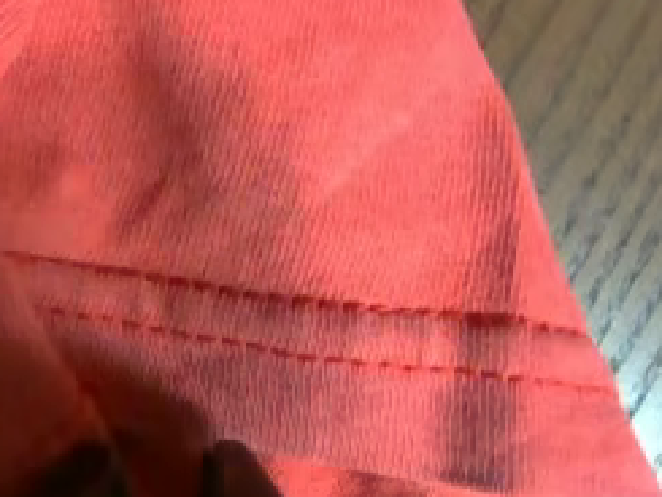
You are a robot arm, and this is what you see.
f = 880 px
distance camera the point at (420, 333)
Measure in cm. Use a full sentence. In camera coordinates, the point at (420, 333) has a depth of 10.3 cm.
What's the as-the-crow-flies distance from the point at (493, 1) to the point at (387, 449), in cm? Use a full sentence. Taking depth into account, the point at (493, 1) and the point at (387, 449) are 5.4 cm apart.
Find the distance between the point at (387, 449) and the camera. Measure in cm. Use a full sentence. The range from the camera to the point at (387, 449) is 10.2 cm.
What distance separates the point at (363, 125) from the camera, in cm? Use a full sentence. The point at (363, 125) lies at roughly 9.9 cm from the camera.
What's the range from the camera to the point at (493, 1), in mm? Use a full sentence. The camera is separated from the point at (493, 1) by 109 mm.
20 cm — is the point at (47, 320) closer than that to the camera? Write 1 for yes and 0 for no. 1
